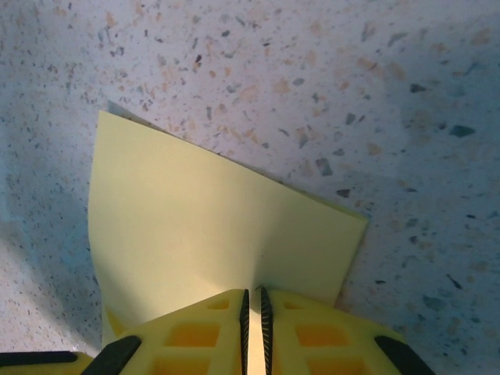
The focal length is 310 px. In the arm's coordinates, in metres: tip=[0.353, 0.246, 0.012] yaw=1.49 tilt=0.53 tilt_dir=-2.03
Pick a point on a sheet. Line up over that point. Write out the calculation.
Sheet: pixel (210, 226)
Where the gripper would land: (259, 299)
Error right in the picture ≈ -0.017 m
Error up in the picture ≈ 0.022 m
Picture right, in the arm's axes = (cos(yaw), sin(yaw)) = (cos(1.49), sin(1.49)) = (0.081, 0.997)
Picture up, in the arm's axes = (-sin(yaw), cos(yaw)) = (-0.997, 0.081)
Move = error right * picture right + error up * picture up = -0.017 * (0.081, 0.997) + 0.022 * (-0.997, 0.081) = (-0.023, -0.015) m
Goal = tip + move = (0.353, 0.246) + (-0.023, -0.015) = (0.330, 0.231) m
Length of the move = sqrt((-0.023)^2 + (-0.015)^2) = 0.027 m
Already lined up (within 0.02 m)? 0.027 >= 0.02, so no
